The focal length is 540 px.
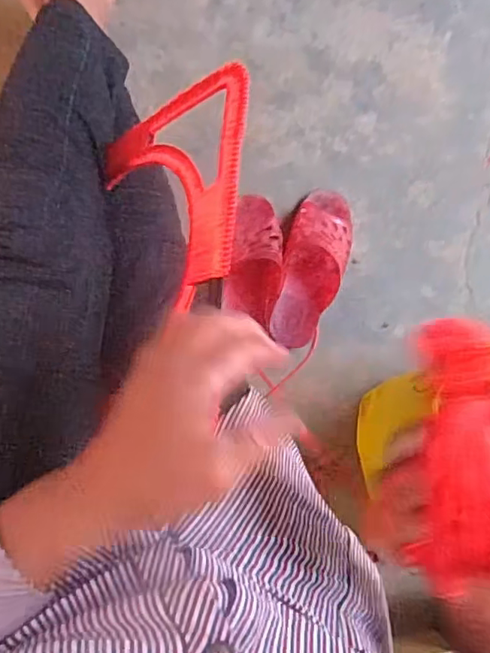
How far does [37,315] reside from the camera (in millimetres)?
423

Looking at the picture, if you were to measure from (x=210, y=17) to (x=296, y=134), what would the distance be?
223mm

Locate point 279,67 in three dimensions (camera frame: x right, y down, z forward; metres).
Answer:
(0.049, -0.388, 0.828)

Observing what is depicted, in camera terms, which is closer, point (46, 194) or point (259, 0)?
point (46, 194)

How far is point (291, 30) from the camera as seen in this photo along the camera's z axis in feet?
2.75

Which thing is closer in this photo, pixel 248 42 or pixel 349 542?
pixel 349 542

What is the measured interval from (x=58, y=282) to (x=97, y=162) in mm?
159

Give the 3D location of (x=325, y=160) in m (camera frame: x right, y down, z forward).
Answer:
(0.116, -0.245, 0.816)

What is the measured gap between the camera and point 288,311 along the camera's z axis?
77.2 centimetres

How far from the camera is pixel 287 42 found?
834 millimetres

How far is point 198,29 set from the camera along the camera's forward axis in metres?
0.81

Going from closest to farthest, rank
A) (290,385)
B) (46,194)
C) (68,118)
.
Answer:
(46,194) < (68,118) < (290,385)

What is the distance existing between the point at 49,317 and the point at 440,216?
0.64m

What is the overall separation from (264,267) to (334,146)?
0.755 ft

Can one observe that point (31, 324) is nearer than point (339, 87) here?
Yes

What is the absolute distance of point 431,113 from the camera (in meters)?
0.85

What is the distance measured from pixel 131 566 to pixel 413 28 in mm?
894

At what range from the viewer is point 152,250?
0.55 meters

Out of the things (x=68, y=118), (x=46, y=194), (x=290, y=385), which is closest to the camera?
(x=46, y=194)

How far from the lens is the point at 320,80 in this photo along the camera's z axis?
83.7 cm

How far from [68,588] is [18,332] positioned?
0.654 feet

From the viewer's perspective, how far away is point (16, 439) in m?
0.38

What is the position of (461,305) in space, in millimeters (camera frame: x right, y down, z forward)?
(323, -31, 835)
